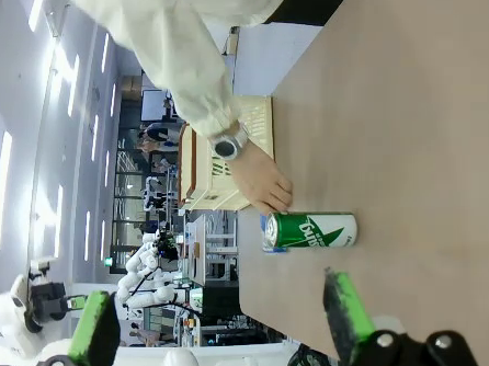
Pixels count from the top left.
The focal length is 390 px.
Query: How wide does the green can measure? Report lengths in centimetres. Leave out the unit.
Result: 5.0
